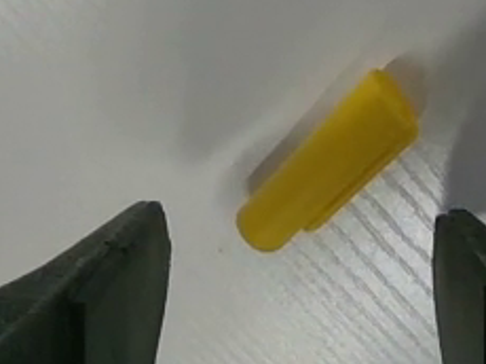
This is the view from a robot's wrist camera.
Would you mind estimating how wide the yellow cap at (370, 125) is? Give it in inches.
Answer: 0.5
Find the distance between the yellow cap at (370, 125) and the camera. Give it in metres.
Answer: 0.142
